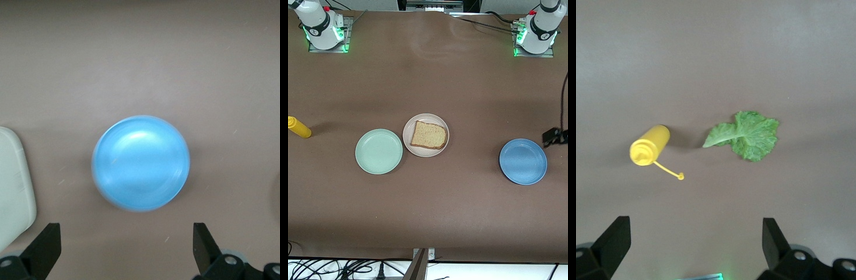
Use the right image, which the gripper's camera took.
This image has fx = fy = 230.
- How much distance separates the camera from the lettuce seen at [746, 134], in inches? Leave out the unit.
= 19.9
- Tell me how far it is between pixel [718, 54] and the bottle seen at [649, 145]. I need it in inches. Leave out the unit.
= 9.7
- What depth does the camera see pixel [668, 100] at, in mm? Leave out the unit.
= 499
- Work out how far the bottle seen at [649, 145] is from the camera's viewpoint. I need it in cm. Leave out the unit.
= 37.9
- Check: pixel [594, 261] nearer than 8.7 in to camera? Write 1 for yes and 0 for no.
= 1
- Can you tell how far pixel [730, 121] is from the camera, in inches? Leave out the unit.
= 20.4
